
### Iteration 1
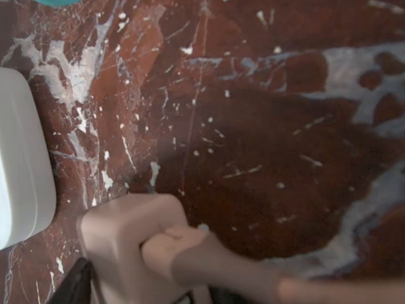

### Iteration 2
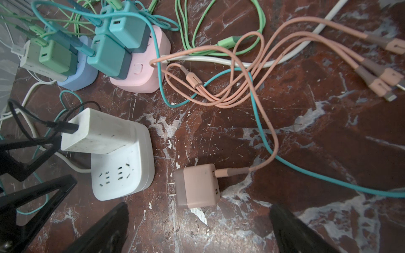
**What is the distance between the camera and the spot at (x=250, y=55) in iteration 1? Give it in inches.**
3.5 inches, roughly.

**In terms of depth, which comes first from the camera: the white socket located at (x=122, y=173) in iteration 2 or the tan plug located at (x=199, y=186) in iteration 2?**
The tan plug is the nearer one.

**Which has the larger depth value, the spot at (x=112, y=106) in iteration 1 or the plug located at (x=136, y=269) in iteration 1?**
My answer is the spot at (x=112, y=106) in iteration 1.

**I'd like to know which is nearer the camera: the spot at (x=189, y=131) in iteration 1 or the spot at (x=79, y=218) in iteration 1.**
The spot at (x=189, y=131) in iteration 1 is nearer.

